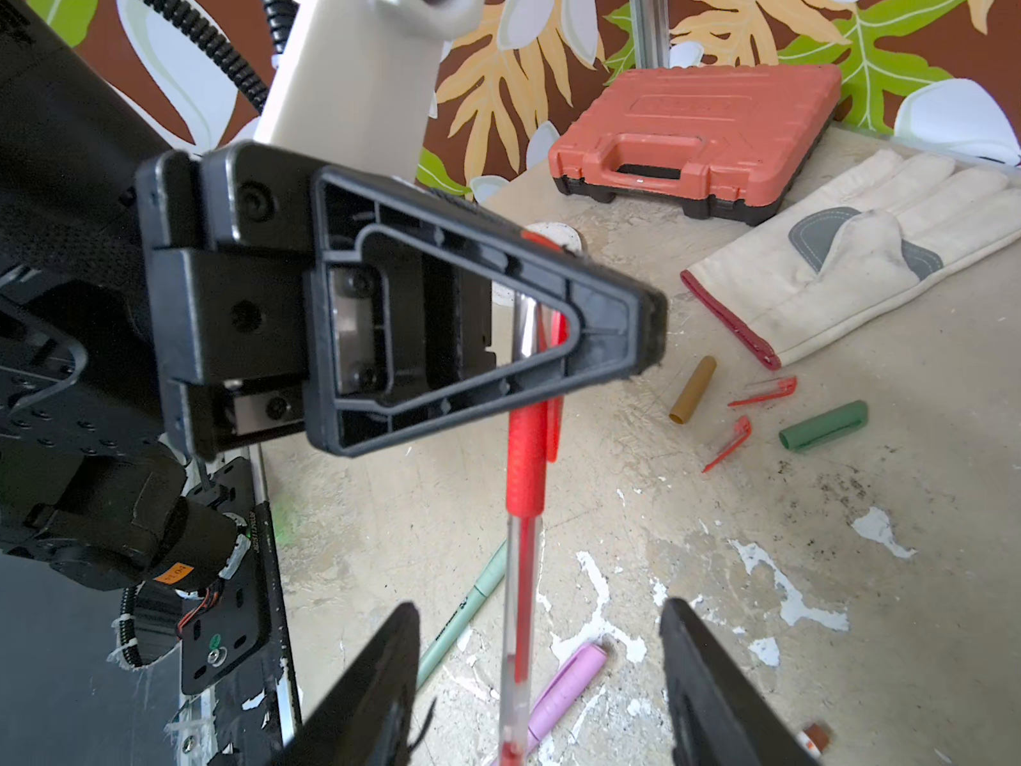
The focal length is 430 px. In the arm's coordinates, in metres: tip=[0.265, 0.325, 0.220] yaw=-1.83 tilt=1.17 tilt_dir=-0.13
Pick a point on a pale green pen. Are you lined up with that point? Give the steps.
Pale green pen: pixel (493, 575)
Going straight down, the gripper lands at: (639, 710)
Error right in the picture ≈ -0.091 m
Error up in the picture ≈ 0.074 m
Picture right, in the arm's axes = (cos(yaw), sin(yaw)) = (cos(-1.83), sin(-1.83)) = (-0.256, -0.967)
Picture up, in the arm's axes = (-sin(yaw), cos(yaw)) = (0.967, -0.256)
Move = error right * picture right + error up * picture up = -0.091 * (-0.256, -0.967) + 0.074 * (0.967, -0.256) = (0.095, 0.069) m
Target = tip + move = (0.265, 0.325) + (0.095, 0.069) = (0.360, 0.394) m
Distance to move = sqrt(0.095^2 + 0.069^2) = 0.117 m
Lined up (within 0.02 m)? 0.117 >= 0.02, so no
